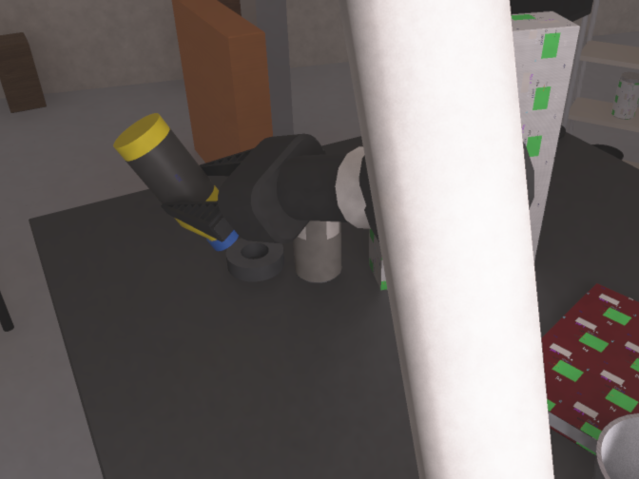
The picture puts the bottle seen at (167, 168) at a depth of 59.9 cm.
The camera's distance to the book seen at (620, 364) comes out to 58.4 cm.
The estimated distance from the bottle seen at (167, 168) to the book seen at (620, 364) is 45.1 cm.
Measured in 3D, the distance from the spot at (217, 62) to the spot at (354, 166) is 175.3 cm.
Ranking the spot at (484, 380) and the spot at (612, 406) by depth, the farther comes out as the spot at (612, 406).
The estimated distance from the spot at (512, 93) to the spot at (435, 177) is 3.9 cm.
